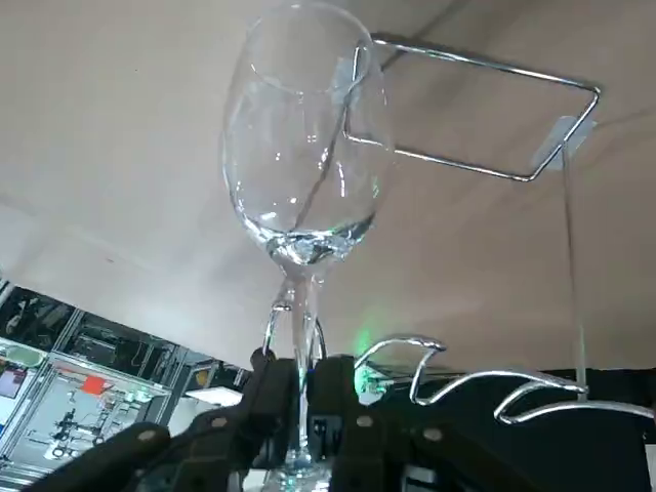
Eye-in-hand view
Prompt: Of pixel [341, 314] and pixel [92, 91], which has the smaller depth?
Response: pixel [92, 91]

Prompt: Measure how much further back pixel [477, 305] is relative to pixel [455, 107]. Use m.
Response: 0.329

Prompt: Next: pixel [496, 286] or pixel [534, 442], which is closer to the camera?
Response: pixel [496, 286]

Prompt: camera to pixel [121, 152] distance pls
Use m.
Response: 0.546

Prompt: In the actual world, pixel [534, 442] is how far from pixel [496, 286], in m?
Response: 0.773

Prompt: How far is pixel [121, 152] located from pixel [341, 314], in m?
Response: 0.539

